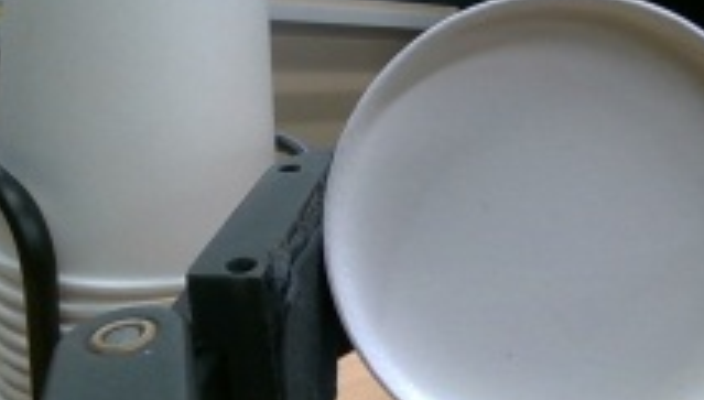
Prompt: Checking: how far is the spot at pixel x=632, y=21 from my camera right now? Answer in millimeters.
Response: 83 millimeters

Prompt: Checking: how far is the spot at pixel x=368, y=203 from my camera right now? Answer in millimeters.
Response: 92 millimeters

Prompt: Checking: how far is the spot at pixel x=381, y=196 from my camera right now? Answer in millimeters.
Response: 92 millimeters

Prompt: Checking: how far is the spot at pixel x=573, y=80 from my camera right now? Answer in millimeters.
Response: 87 millimeters

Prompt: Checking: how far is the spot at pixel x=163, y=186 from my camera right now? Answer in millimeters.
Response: 171 millimeters

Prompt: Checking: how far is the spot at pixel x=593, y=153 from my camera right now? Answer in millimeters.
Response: 87 millimeters

